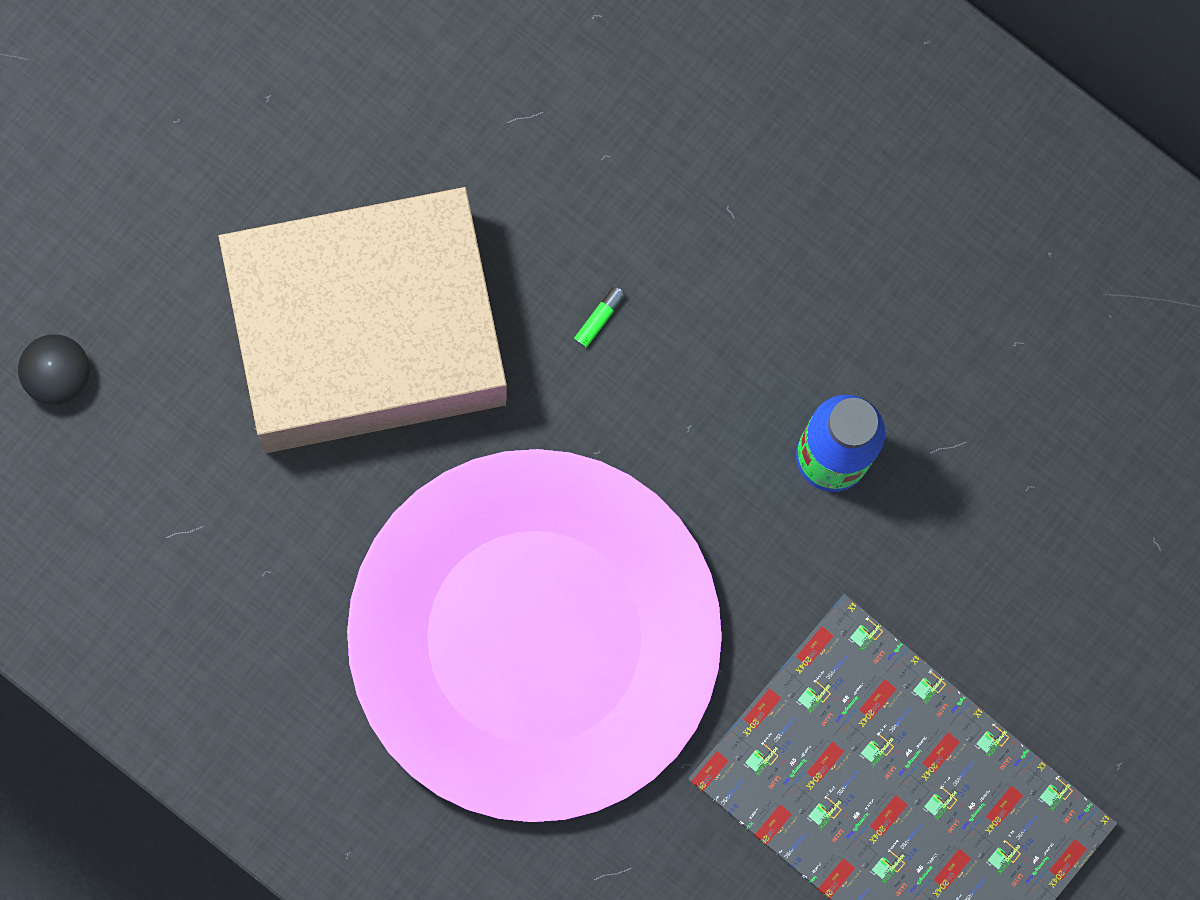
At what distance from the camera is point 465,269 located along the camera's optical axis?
2.300 meters

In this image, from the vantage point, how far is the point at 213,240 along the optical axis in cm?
237.8

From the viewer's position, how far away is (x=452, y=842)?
2.322m

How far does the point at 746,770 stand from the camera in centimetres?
232.3

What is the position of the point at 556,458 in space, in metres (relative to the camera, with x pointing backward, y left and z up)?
(-2.341, 0.028, -0.006)

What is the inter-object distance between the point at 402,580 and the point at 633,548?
0.499ft

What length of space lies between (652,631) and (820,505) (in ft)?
0.458

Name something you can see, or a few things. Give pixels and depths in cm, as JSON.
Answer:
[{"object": "book", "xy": [895, 779], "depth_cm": 232.5}, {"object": "plate", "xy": [534, 635], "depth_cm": 234.0}]

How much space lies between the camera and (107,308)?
2.369 m

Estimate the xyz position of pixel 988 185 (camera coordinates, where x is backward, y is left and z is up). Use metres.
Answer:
(-2.400, -0.260, 0.177)

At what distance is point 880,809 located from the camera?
2.322m

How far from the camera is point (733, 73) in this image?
7.896 feet

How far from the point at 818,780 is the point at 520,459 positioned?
28.4 cm

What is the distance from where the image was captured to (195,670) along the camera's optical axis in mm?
2334

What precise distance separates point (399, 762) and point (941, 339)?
1.494 feet
